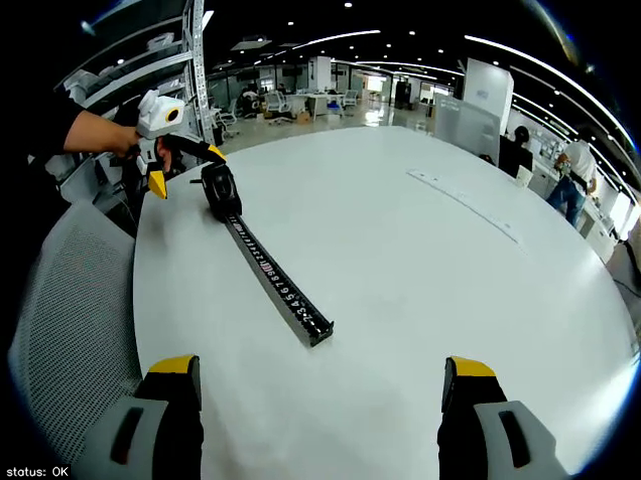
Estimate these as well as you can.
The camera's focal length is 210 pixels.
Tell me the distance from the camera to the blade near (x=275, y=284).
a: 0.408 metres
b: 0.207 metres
b
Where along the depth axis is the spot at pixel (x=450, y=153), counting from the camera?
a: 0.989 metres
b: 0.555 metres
b
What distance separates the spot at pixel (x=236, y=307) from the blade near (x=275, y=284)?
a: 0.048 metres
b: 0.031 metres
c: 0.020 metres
a
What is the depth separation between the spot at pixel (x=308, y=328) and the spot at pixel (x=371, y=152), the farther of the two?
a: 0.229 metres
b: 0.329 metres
b
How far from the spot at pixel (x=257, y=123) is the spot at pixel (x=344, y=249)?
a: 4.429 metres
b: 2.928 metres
a
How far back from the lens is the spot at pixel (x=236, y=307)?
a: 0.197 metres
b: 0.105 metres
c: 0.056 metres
a
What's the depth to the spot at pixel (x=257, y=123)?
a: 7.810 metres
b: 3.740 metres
b
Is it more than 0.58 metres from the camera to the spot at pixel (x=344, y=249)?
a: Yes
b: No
b
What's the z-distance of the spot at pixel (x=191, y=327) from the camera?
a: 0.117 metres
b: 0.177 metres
b
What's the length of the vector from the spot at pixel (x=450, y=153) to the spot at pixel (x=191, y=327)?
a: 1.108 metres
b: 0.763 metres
b
